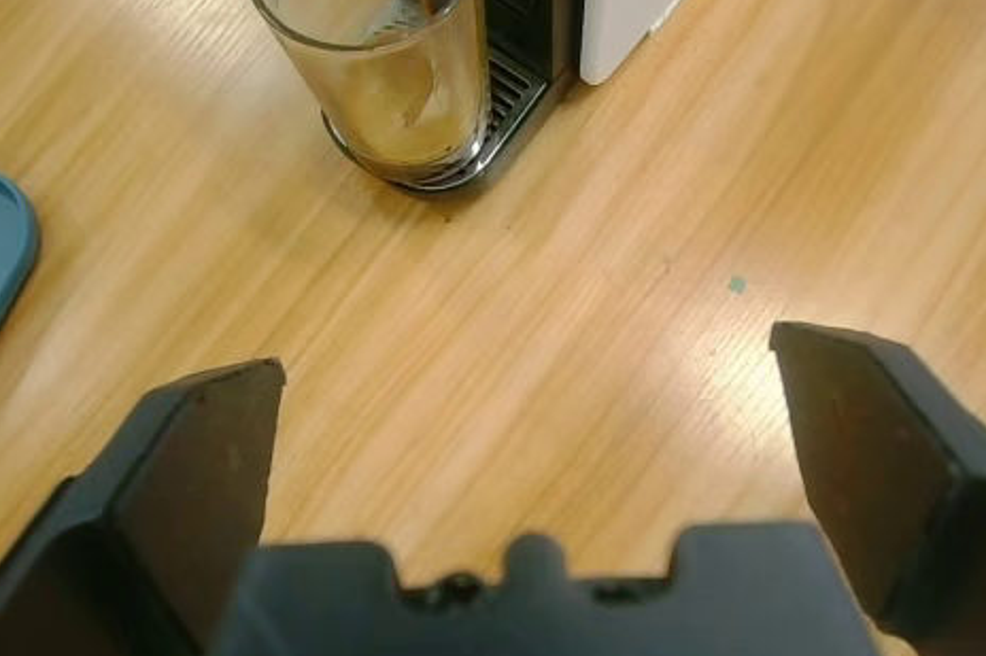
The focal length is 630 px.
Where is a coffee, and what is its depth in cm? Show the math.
Pixel: (400, 94)
Endpoints: (271, 30), (482, 12)
Apparent size = √((482 - 271)² + (30 - 12)²) = 212 px
True size ≈ 6.6 cm
Depth = focal length · true size / apparent size = 630 · 6.6 / 212 = 19.6 cm
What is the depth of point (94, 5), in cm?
31.3
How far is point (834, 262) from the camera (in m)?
0.28
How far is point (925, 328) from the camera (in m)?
0.28
